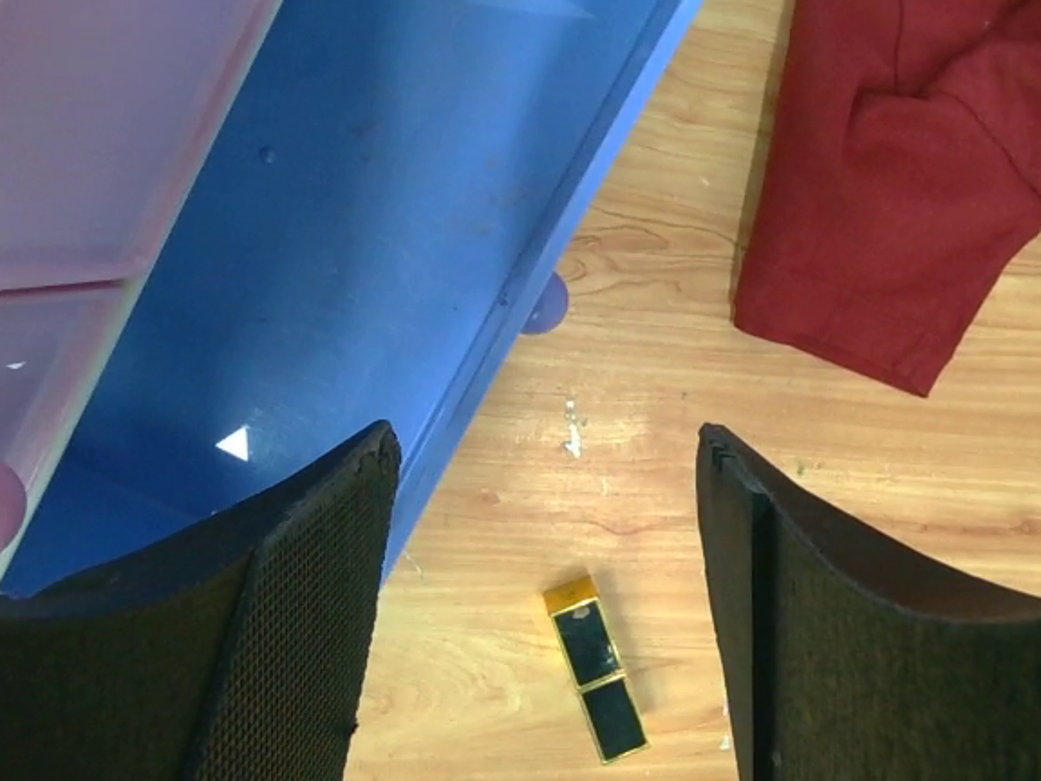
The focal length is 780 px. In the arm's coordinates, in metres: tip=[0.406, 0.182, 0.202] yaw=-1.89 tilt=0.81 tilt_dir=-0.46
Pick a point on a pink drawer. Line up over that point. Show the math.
Pink drawer: pixel (67, 125)
Where the gripper would land: (504, 360)
Error right in the image ~ -0.071 m
Error up in the image ~ 0.053 m
Image right, in the arm's axes = (cos(yaw), sin(yaw)) = (cos(-1.89), sin(-1.89)) = (-0.314, -0.949)
Image up, in the arm's axes = (-sin(yaw), cos(yaw)) = (0.949, -0.314)
Move = error right * image right + error up * image up = -0.071 * (-0.314, -0.949) + 0.053 * (0.949, -0.314) = (0.073, 0.051) m
Goal = tip + move = (0.406, 0.182) + (0.073, 0.051) = (0.479, 0.233) m
Length of the move = sqrt(0.073**2 + 0.051**2) = 0.089 m
Already lined up (within 0.02 m)? 0.089 >= 0.02, so no
